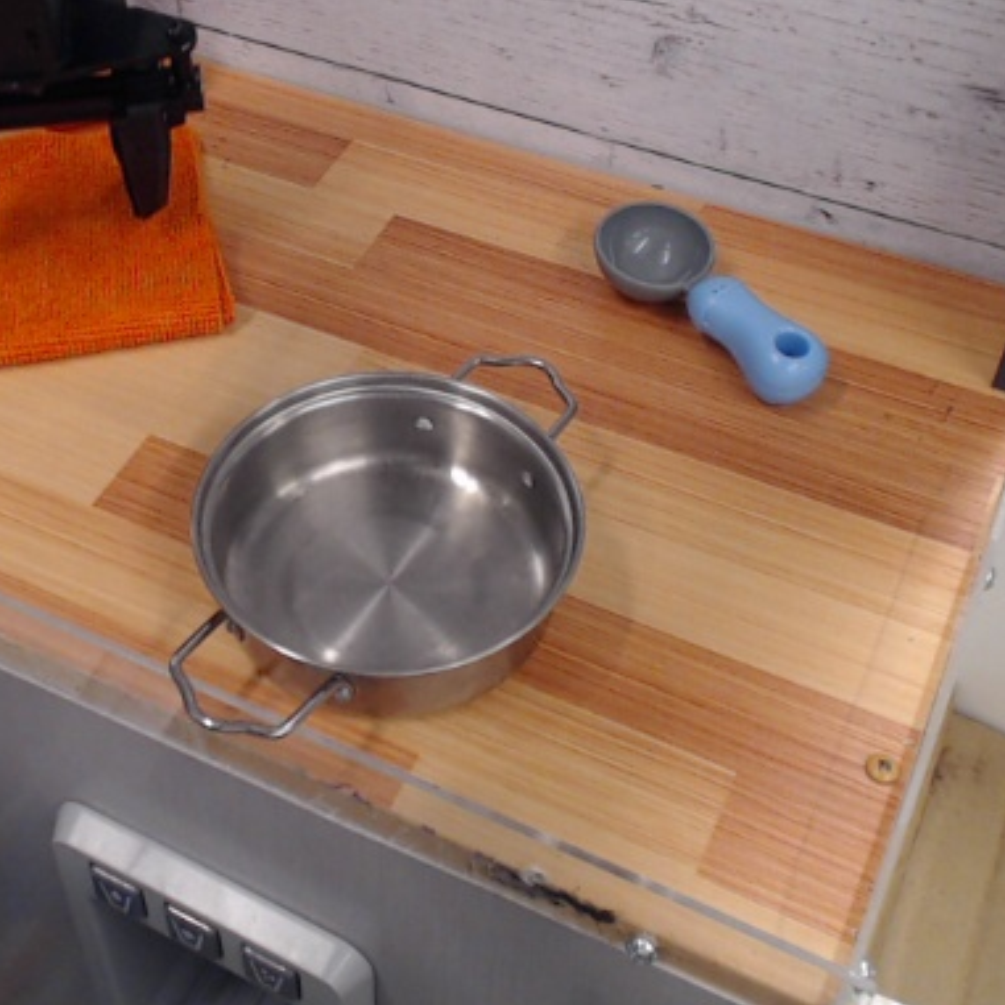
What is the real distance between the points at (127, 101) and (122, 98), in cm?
0.6
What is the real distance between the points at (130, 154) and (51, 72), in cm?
3.8
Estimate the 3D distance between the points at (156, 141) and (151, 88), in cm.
1.6
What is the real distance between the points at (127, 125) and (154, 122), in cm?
0.8
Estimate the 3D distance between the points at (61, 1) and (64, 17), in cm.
0.5
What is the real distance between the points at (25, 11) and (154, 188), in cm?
7.9
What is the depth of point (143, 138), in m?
0.48
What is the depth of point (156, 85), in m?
0.47
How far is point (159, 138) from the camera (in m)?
0.48
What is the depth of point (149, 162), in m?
0.49
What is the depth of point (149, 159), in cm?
48.5
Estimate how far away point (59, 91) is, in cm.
47.7
